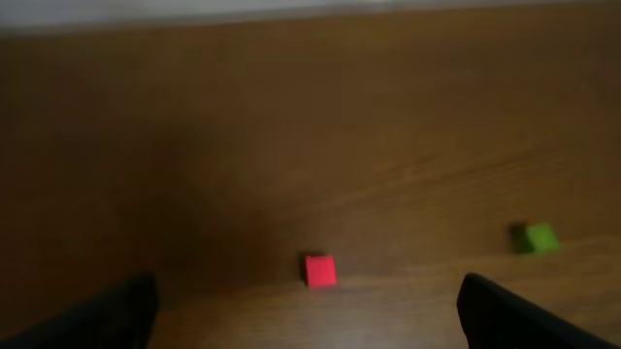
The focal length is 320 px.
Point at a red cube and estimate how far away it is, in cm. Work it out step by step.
Position in the image: (320, 263)
Endpoints: (321, 256), (321, 287)
Span in the image = 287 - 256 = 31 px
Actual span: about 2.9 cm
Distance from the camera = focal length * actual span / span in the image = 320 * 2.9 / 31 = 29.9 cm
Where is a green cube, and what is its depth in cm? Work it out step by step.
Position in the image: (536, 240)
Endpoints: (534, 225), (537, 252)
Span in the image = sqrt((537 - 534)^2 + (252 - 225)^2) = 27 px
Actual span: about 2.8 cm
Distance from the camera = focal length * actual span / span in the image = 320 * 2.8 / 27 = 33.2 cm
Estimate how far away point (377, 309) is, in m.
0.31
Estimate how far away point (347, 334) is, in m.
0.30
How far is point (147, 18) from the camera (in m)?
0.46
